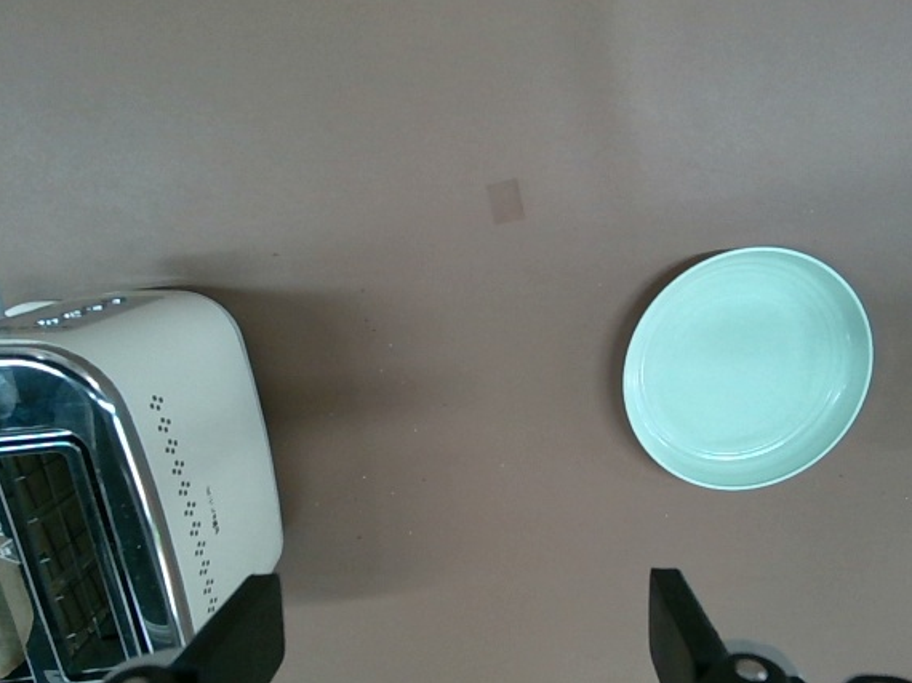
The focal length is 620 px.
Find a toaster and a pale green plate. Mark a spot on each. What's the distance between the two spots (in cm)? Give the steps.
Toaster: at (136, 504), depth ~ 31.6 cm
Pale green plate: at (751, 355), depth ~ 49.6 cm
Gap across the image ~ 39.3 cm
Depth gap = 49.6 - 31.6 = 18.0 cm
Distance = sqrt(gap across the image**2 + depth gap**2) = sqrt(39.3**2 + 18.0**2) = 43.2 cm
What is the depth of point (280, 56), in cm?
42.8
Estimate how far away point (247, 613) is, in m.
0.129
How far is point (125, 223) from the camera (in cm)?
45.2
